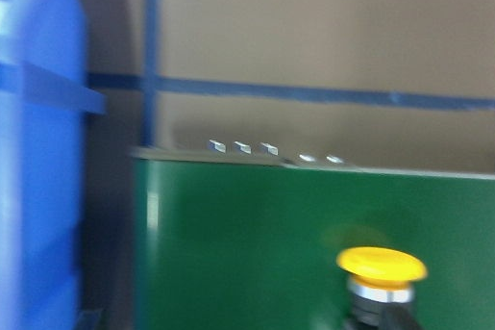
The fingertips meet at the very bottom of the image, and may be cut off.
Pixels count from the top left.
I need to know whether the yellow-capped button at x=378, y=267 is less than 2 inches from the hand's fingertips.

no

